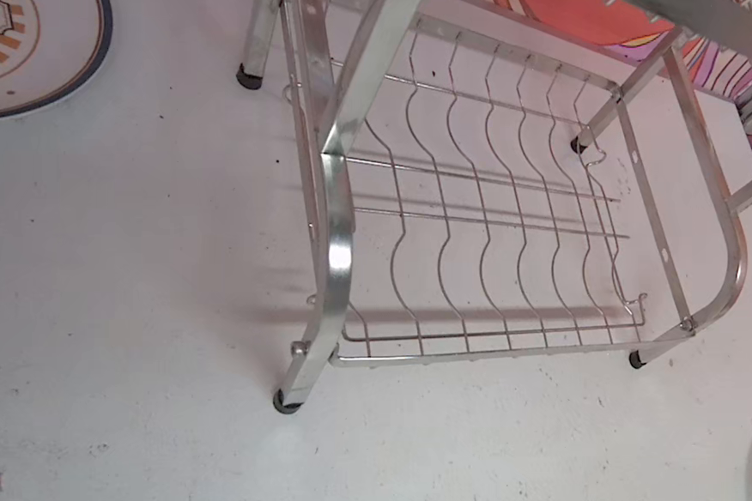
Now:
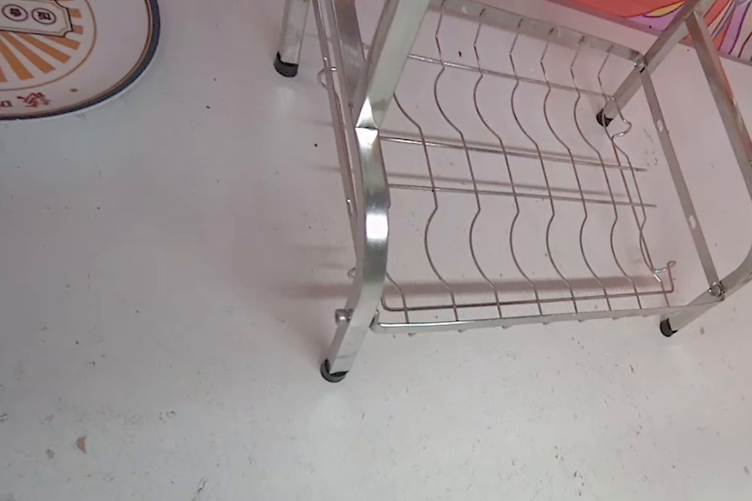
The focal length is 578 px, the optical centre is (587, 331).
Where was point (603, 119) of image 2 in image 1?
[578, 147]
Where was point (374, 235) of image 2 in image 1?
[337, 264]
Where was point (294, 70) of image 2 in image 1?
[258, 83]
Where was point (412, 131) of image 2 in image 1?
[381, 152]
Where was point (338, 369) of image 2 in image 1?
[292, 401]
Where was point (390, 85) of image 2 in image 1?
[361, 109]
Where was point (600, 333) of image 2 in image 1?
[569, 366]
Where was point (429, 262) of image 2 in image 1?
[394, 289]
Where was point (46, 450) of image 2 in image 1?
out of view
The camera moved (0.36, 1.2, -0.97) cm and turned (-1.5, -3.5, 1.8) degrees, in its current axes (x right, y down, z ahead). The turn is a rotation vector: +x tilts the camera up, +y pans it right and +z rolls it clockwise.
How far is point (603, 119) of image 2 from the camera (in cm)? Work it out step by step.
Same point in image 1: (578, 147)
Lens distortion: small, but non-square pixels can throw off triangulation
Depth: about 62.0 cm
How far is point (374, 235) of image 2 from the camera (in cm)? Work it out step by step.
Same point in image 1: (337, 264)
Lens distortion: small
Corrected for the turn = (337, 264) rotated by (1.5, 3.5, -1.8) degrees = (375, 258)
Disparity in y = 258 - 235 = 23 px
Pixels from centre = 258 - 331 = -73 px
Depth = (focal length * move down - pixels from centre * move ahead) / disparity = (578 * 1.2 - (-73) * (-0.97)) / 23 = (693.6 - 70.81) / 23 = 622.79 / 23 = 27.1 cm
